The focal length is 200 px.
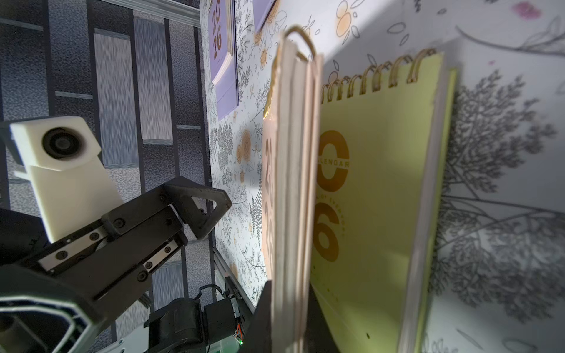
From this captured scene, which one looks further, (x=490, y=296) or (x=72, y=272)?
(x=72, y=272)

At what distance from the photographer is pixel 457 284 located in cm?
8.5

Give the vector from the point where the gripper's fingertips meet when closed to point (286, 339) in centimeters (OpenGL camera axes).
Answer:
(0.0, 0.2, 3.1)

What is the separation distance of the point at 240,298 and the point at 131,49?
0.72 metres

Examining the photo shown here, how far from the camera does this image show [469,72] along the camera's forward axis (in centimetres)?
7.7

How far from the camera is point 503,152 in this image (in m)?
0.07

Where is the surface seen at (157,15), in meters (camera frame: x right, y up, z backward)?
(-0.403, 0.479, -0.623)

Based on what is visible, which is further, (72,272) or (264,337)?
(72,272)

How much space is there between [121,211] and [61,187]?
0.131 feet

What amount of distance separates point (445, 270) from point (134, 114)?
75.9 centimetres

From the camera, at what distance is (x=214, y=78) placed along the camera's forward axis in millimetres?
418

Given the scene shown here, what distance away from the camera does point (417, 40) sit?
0.09 meters

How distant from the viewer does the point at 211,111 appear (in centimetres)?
54.9

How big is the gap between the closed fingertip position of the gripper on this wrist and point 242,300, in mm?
335

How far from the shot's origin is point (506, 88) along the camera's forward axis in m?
0.07

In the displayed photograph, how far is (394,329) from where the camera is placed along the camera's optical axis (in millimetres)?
99

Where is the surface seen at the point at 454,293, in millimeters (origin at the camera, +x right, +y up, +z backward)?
(74, -47, -86)

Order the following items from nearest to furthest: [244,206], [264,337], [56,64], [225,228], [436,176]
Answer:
1. [264,337]
2. [436,176]
3. [244,206]
4. [225,228]
5. [56,64]

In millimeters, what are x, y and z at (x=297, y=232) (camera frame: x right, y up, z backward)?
(4, -15, -59)

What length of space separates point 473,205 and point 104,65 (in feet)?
2.70

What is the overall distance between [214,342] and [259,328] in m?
0.40

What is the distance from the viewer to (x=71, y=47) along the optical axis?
53.1 centimetres

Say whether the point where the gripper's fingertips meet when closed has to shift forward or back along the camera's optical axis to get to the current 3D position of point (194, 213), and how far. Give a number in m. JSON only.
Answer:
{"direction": "forward", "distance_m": 0.111}

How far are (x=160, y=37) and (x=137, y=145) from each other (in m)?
0.33

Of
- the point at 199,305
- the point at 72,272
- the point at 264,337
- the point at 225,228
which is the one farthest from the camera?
the point at 225,228

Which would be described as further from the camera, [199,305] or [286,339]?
[199,305]

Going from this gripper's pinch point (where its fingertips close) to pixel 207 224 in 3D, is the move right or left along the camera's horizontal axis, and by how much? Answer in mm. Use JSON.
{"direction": "left", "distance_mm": 80}
